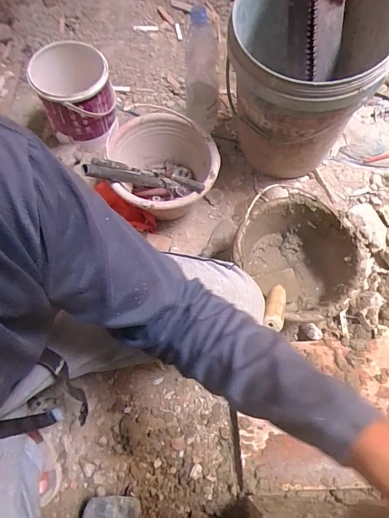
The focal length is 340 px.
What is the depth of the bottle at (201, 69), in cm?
81.0
